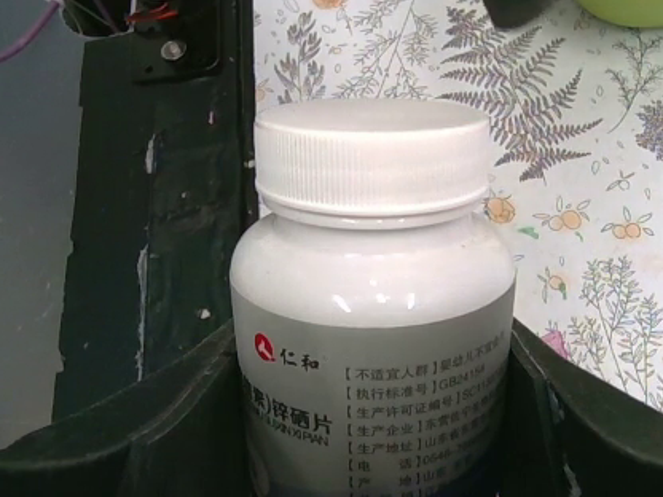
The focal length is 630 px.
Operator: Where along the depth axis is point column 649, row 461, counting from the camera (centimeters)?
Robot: 5.8 centimeters
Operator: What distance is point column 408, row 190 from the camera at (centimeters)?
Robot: 9.0 centimeters
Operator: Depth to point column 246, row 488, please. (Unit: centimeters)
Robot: 12.4 centimeters
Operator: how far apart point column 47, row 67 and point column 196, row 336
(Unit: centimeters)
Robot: 26.9 centimeters
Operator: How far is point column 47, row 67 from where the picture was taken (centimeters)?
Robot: 51.1 centimeters
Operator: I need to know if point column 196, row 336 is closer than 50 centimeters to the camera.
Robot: Yes
